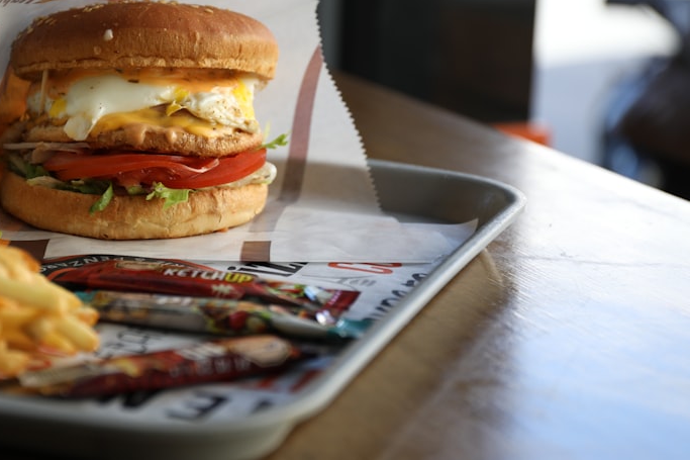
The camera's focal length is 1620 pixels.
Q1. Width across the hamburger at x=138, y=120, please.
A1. 0.103 meters.

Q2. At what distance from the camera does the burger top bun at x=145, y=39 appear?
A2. 0.588 meters.

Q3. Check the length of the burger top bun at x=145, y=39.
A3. 0.095 meters.

